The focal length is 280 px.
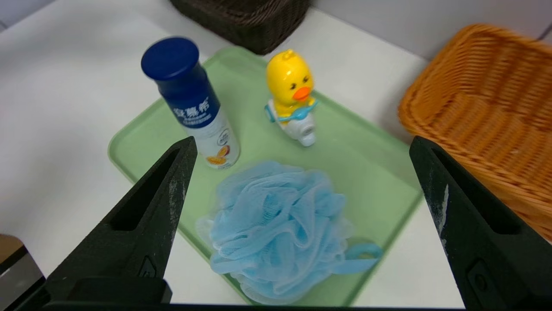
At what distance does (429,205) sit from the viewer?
0.100 meters

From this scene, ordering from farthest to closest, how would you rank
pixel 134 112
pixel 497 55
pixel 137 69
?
pixel 137 69
pixel 134 112
pixel 497 55

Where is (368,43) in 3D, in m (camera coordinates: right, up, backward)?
(0.152, 0.191, -0.471)

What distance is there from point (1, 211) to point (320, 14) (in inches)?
22.92

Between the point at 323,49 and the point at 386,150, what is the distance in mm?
210

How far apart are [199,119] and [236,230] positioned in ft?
0.374

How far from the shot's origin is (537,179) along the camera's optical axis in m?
0.335

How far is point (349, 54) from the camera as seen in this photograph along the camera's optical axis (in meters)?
0.463

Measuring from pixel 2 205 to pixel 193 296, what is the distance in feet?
1.010

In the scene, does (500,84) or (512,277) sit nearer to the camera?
(512,277)

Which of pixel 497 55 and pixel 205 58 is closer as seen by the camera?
pixel 497 55

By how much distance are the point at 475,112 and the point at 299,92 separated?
0.260m

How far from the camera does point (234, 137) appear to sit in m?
0.364

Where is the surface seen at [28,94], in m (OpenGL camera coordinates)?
(-0.432, 0.108, -0.480)

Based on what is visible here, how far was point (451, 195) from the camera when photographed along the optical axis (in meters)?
0.087

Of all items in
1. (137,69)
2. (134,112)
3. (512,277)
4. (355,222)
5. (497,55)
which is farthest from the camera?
(137,69)

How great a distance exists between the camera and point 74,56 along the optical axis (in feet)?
1.697

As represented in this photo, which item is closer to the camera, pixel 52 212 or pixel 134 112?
pixel 52 212

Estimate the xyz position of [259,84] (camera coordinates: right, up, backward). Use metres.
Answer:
(-0.029, 0.116, -0.445)

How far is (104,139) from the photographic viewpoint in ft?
1.387

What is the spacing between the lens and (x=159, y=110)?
437mm

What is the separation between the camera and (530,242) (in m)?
0.068

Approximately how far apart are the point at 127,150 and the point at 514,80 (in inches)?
20.98
